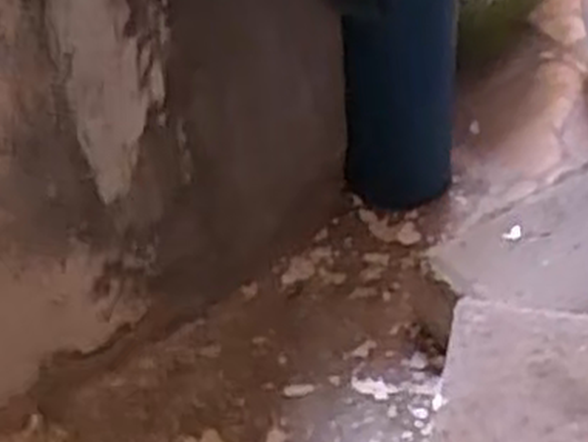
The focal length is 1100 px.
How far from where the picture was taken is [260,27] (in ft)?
2.136

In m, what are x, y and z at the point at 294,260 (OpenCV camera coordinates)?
(0.001, 0.027, 0.763)

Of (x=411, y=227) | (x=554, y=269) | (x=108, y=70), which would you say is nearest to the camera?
(x=108, y=70)

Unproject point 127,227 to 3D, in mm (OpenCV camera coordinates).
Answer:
(-97, 4, 666)

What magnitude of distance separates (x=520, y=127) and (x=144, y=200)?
1.099 ft

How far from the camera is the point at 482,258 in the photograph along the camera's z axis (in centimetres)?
66.5

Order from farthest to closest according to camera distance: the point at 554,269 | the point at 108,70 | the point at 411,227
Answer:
the point at 411,227 > the point at 554,269 > the point at 108,70

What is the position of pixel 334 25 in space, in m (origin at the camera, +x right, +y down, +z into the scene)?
(0.025, -0.120, 0.676)

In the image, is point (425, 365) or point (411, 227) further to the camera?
point (411, 227)

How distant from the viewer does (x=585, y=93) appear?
887 mm

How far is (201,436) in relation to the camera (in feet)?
2.197

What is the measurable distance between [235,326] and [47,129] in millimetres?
196

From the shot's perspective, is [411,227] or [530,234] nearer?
[530,234]

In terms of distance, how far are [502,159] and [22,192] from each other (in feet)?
1.243

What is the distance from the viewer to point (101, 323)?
27.49 inches

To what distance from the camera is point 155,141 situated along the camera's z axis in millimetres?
633

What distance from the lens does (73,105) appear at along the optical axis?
595 mm

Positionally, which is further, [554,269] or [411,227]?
[411,227]

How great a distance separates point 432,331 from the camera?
2.303 ft

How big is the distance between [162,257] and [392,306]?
0.152 meters

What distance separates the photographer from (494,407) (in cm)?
43.9

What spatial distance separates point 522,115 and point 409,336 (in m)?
0.251

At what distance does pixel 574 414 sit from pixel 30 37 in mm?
317
